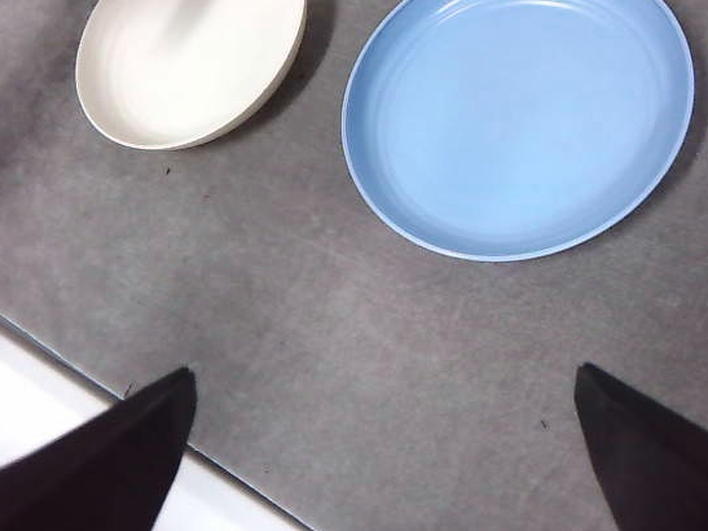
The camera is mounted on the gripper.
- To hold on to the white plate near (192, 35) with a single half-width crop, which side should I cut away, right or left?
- Right
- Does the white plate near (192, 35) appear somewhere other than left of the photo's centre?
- No
